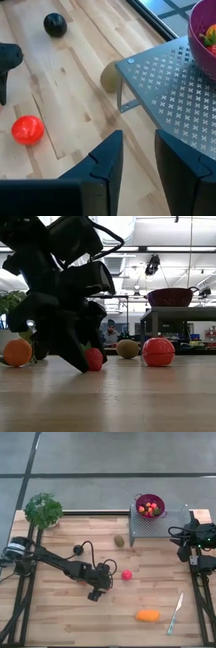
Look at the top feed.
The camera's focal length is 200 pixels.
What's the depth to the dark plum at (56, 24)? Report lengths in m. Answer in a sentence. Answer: Relative to the camera, the dark plum at (56, 24) sits at a depth of 0.491 m.
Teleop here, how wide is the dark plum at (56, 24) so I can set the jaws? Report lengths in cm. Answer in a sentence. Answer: The dark plum at (56, 24) has a width of 5.6 cm.
